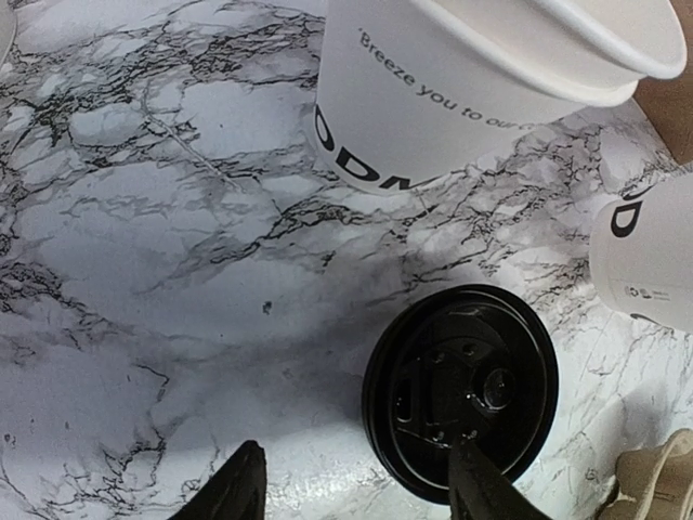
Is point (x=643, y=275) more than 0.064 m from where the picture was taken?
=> yes
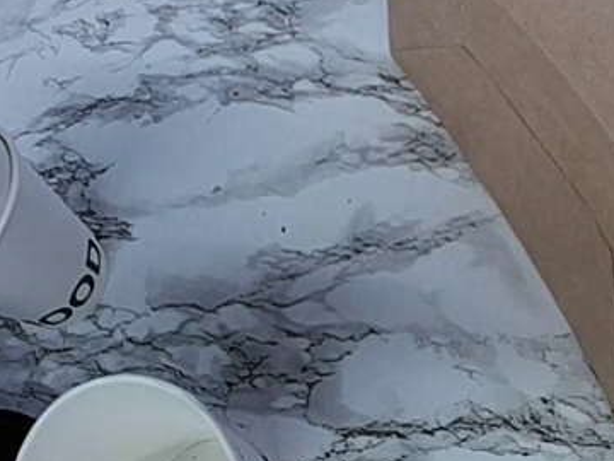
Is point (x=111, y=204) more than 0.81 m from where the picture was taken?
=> no
